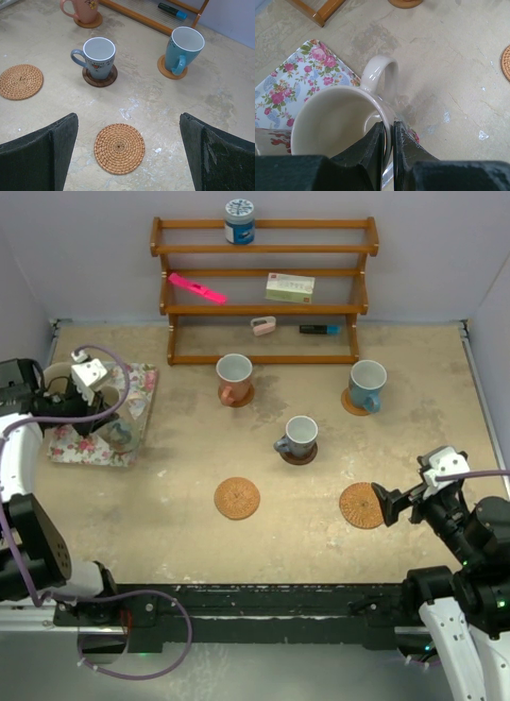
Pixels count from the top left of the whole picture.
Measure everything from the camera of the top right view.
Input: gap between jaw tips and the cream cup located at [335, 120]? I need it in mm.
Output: 68
